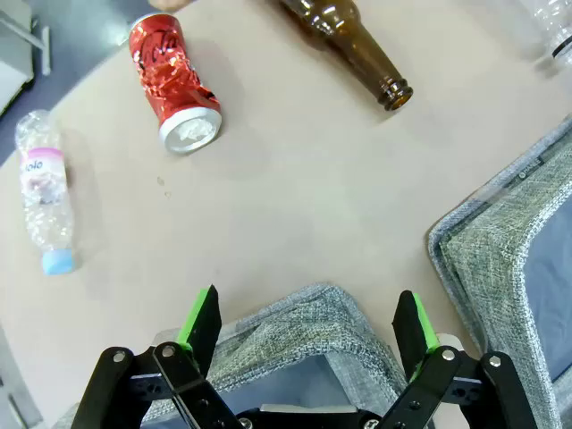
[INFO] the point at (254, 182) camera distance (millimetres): 253
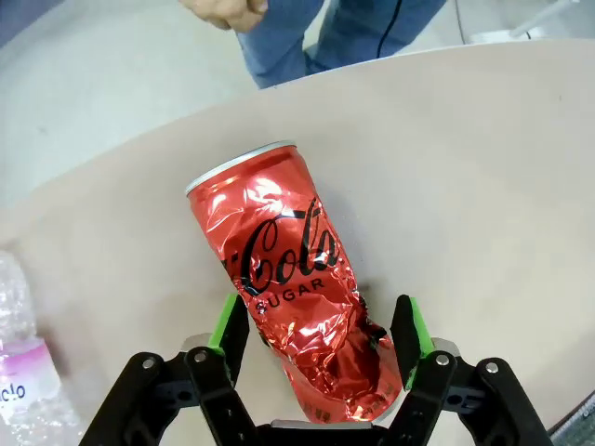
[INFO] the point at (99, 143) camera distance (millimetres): 999
